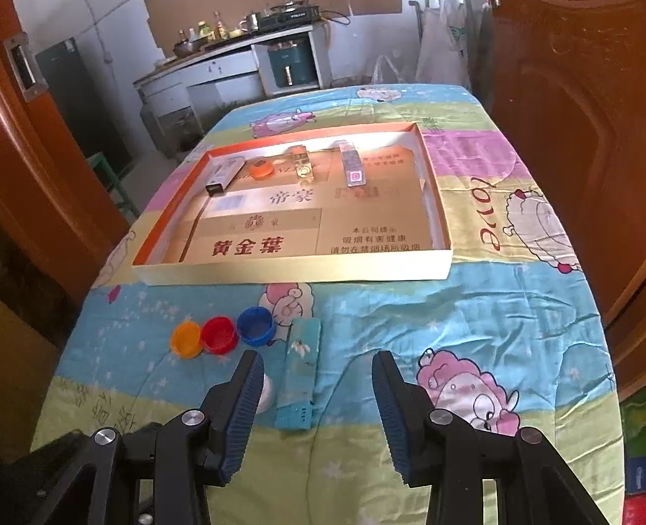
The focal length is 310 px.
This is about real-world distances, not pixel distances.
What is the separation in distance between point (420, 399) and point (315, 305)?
0.521 ft

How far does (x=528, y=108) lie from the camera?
63.5 cm

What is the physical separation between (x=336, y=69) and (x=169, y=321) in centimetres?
204.3

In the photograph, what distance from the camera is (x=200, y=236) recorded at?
0.322 meters

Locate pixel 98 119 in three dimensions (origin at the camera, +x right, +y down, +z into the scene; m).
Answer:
(-1.956, -1.295, 1.956)

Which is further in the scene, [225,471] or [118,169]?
[118,169]

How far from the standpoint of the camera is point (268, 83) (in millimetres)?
1569

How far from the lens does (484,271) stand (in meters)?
0.229

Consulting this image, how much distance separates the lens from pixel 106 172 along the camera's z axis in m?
1.319

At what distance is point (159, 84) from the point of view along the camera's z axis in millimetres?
1527

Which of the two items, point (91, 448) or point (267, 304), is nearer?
point (91, 448)

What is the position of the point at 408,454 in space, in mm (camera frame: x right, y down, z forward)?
(23, 50, 67)

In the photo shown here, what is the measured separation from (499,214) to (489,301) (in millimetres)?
108

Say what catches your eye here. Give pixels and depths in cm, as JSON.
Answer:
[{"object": "shallow cardboard tray", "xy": [296, 276], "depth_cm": 25.1}]

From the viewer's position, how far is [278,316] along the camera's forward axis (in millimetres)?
240

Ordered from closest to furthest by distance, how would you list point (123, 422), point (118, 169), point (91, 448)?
point (91, 448) < point (123, 422) < point (118, 169)

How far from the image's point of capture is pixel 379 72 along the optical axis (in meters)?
1.137

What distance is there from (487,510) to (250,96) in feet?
7.256
